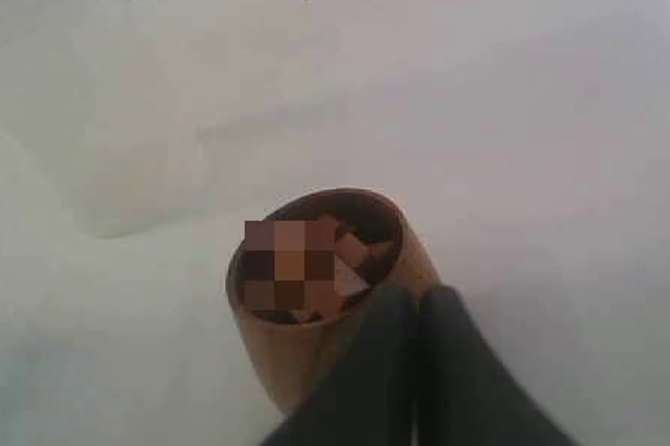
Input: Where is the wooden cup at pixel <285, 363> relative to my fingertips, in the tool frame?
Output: left 3.9 cm / down 7.1 cm / forward 10.1 cm
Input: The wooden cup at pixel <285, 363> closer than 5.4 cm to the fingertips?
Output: nope
